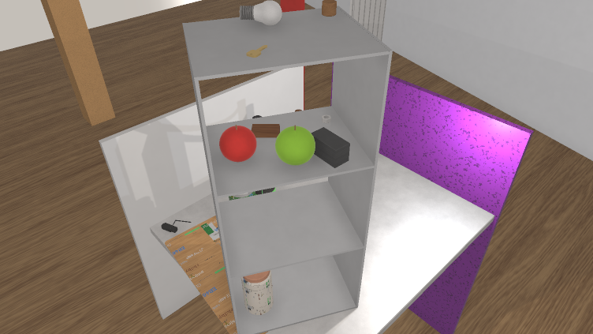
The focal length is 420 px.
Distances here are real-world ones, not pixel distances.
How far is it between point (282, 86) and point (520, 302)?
1.462 meters

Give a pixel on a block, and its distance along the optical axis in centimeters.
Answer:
(266, 130), 87.8 centimeters

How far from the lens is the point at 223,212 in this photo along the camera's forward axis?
1043 mm

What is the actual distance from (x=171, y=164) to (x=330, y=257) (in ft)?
2.256

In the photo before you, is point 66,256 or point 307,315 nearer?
point 307,315

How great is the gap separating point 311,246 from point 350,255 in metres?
0.154

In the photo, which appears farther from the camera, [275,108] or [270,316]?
[275,108]

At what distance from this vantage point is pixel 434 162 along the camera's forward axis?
57.06 inches

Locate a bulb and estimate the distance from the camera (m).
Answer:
(262, 13), 0.739 m

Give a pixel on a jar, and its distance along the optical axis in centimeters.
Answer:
[258,292], 101.7 centimeters

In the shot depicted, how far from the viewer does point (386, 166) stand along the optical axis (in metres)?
1.569

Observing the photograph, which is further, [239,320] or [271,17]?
[239,320]

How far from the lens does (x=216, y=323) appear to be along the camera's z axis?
6.168ft

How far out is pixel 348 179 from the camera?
975 millimetres

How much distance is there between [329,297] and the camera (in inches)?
44.15

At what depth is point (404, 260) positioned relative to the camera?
122.3 cm

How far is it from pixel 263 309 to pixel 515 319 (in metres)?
1.373

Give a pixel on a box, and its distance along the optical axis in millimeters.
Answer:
(330, 148), 788 millimeters

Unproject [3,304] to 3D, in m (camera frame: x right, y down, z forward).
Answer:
(-1.375, 0.644, 1.960)

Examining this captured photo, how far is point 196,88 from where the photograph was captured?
2.009 ft

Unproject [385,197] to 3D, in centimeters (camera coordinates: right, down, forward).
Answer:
(30.2, 10.2, 143.7)
